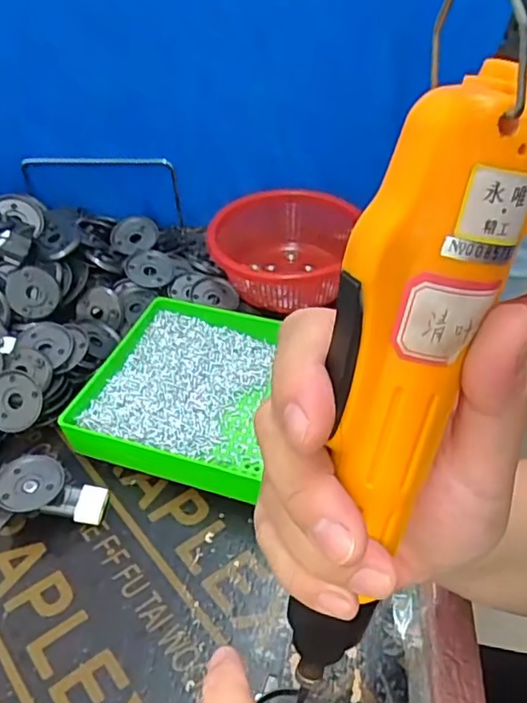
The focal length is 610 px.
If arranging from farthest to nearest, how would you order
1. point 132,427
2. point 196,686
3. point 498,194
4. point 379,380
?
point 132,427
point 196,686
point 379,380
point 498,194

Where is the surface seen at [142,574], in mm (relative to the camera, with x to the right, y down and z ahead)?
(-75, 139, 369)

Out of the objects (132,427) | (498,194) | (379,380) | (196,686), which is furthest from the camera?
(132,427)

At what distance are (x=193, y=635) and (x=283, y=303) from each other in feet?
1.016

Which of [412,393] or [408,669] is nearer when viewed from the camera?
[412,393]

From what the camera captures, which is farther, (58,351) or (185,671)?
(58,351)

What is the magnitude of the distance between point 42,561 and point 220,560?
0.370 feet

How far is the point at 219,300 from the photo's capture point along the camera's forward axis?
0.552 m

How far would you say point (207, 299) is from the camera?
552 mm

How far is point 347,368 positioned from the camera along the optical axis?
0.173 metres

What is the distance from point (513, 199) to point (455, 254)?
0.018 m

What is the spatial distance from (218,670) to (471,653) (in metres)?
0.171

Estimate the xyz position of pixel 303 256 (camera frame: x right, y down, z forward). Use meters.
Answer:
(0.041, -0.092, 0.614)

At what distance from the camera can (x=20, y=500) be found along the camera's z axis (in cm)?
38.2

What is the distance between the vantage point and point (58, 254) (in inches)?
20.49

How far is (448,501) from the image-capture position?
0.639 feet

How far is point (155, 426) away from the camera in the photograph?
0.428m

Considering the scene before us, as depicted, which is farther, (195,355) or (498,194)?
(195,355)

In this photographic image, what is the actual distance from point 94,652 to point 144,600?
38 mm

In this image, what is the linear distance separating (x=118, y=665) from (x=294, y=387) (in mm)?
242

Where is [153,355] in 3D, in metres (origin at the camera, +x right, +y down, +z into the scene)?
(-0.085, 0.005, 0.477)

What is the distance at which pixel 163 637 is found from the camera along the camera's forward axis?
1.108 ft

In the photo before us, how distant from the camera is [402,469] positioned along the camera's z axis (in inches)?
7.15
